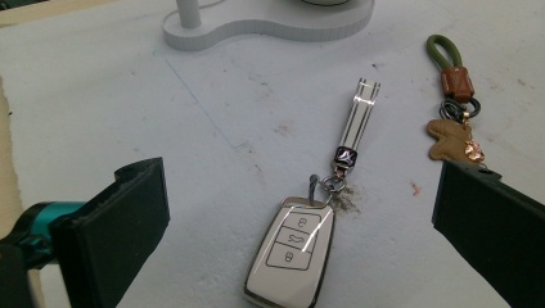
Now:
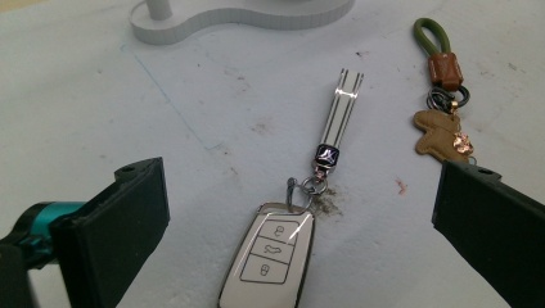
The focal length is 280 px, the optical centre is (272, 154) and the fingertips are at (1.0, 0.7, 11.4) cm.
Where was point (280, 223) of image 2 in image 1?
[303, 216]
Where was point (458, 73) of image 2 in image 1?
[469, 86]
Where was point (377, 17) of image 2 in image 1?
[391, 32]
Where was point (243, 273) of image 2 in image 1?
[269, 259]
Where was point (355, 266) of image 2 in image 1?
[372, 260]
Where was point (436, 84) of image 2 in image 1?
[448, 95]
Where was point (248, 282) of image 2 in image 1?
[274, 268]
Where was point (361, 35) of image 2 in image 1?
[377, 48]
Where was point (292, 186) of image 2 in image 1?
[314, 182]
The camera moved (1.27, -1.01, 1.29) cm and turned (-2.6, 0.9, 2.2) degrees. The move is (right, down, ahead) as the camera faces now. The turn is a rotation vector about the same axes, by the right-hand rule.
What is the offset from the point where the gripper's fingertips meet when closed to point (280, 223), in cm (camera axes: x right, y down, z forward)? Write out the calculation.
In image 1: (303, 216)
Lens distortion: small
With the camera's turn undone = (303, 216) rotated by (2.6, -0.9, -2.2) degrees = (300, 202)
Shift in y = 202 - 223 = -21 px
Pixels from centre = 202 - 154 = 48 px
Depth = (focal length * move down - pixels from centre * move ahead) / shift = (280 * (-1.01) - 48 * 1.29) / (-21) = (-282.8 - 61.92) / (-21) = -344.72 / (-21) = 16.4 cm
Right of the camera = (x - centre x) * depth / focal length = (280 - 272) * 16.4 / 280 = 0.5 cm
Down from the camera = (y - centre y) * depth / focal length = (223 - 154) * 16.4 / 280 = 4.0 cm
From the fingertips = (right, down, depth) - fingertips = (0.5, 4.0, 16.4) - (1.0, 0.7, 11.4) = (-0.5, 3.3, 5.0) cm
Between the fingers? no
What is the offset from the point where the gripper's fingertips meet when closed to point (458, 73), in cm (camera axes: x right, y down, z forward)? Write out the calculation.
In image 1: (469, 86)
Lens distortion: small
With the camera's turn undone = (469, 86) rotated by (2.6, -0.9, -2.2) degrees = (462, 66)
Shift in y = 66 - 73 = -7 px, too small to triangulate
Estimated depth: about 23.3 cm
Right of the camera = (x - centre x) * depth / focal length = (458 - 272) * 23.3 / 280 = 15.5 cm
Down from the camera = (y - centre y) * depth / focal length = (73 - 154) * 23.3 / 280 = -6.7 cm
From the fingertips = (right, down, depth) - fingertips = (15.5, -6.7, 23.3) - (1.0, 0.7, 11.4) = (14.5, -7.4, 11.9) cm
Between the fingers? no
